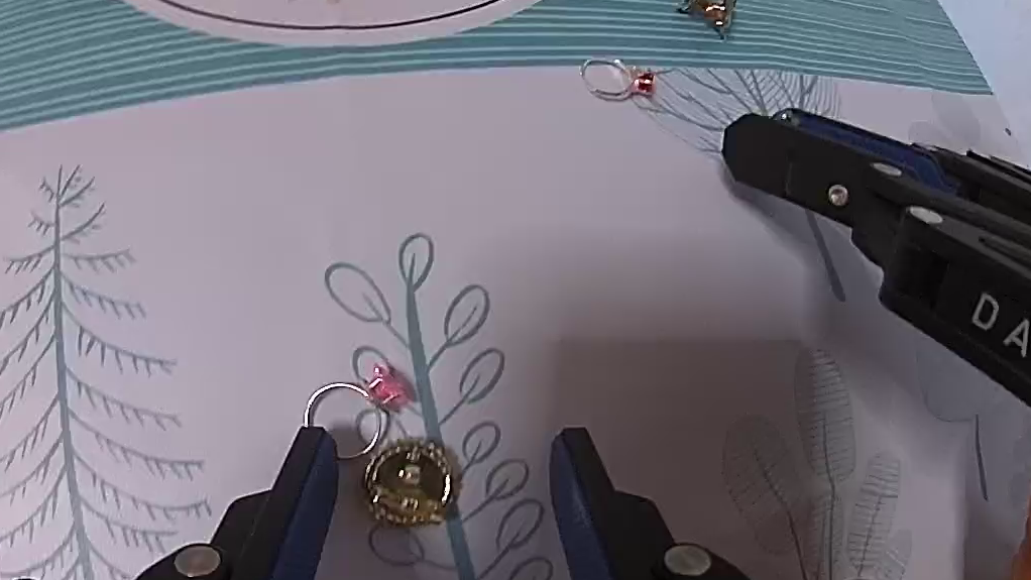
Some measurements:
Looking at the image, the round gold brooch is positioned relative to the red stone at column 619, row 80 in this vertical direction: down.
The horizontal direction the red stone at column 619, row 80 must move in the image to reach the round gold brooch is left.
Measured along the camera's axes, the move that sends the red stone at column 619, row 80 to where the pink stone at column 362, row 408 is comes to 7.1 cm left, 8.8 cm down and 4.5 cm back.
